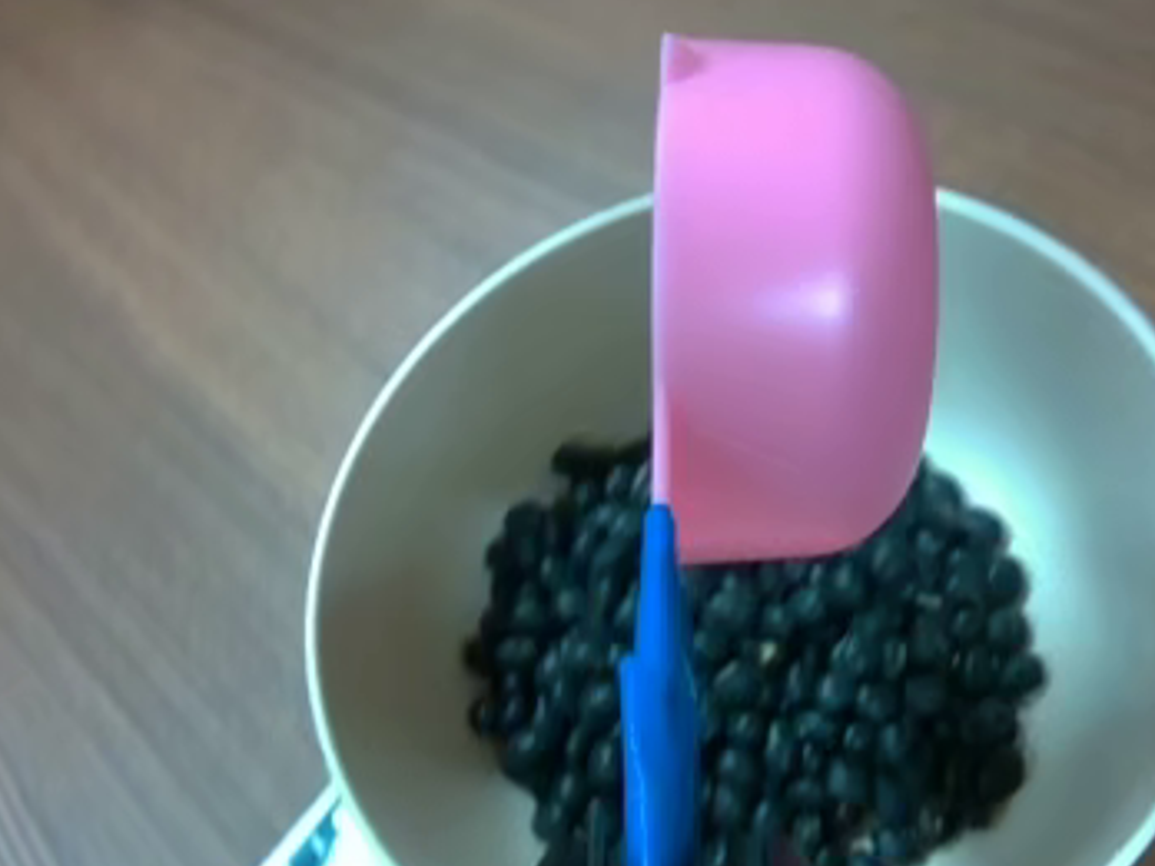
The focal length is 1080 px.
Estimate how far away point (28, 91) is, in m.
0.498
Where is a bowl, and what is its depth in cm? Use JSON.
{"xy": [1073, 436], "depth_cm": 22.0}
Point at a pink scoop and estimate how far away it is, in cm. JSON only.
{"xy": [794, 267], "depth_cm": 12.7}
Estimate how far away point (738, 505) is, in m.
0.138
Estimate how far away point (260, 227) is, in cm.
41.5
